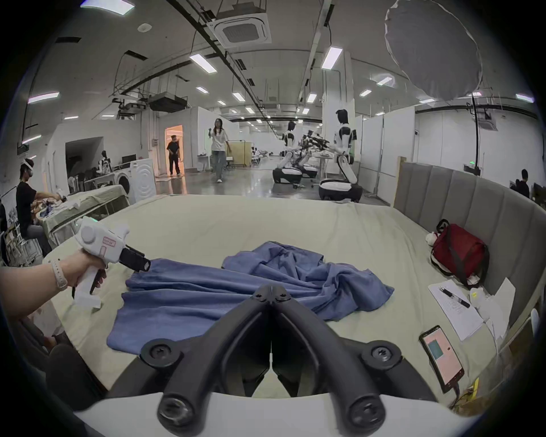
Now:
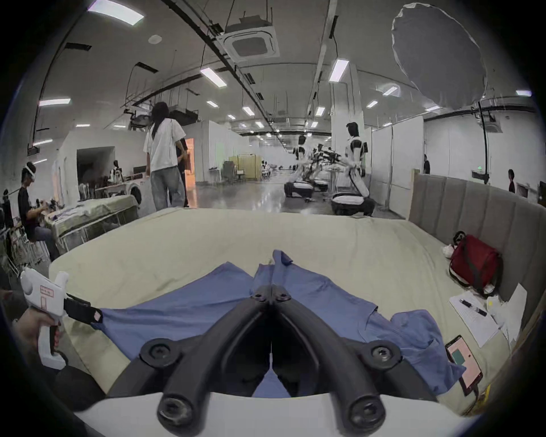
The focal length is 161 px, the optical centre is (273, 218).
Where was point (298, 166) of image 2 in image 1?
[287, 153]
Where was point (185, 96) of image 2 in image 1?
[174, 82]
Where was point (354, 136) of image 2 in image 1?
[343, 123]
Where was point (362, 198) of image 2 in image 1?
[349, 185]
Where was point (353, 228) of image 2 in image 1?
[335, 213]
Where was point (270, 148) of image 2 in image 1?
[260, 134]
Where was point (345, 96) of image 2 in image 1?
[338, 84]
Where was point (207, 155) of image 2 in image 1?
[196, 141]
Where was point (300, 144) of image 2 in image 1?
[289, 131]
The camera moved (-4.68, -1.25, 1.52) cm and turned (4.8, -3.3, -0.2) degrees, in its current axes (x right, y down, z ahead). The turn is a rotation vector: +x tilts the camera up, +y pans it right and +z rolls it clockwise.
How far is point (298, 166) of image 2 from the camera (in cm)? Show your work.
In image 1: (287, 153)
Lens distortion: small
With the camera's turn undone = (287, 153) rotated by (-4.8, 3.3, 0.2) degrees = (296, 168)
Parallax in x = 296 - 298 = -2 px, too small to triangulate
Estimated depth ≈ 372.4 cm
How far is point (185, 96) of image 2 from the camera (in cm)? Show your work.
In image 1: (174, 82)
Lens distortion: too large to triangulate
Estimated depth ≈ 561.1 cm
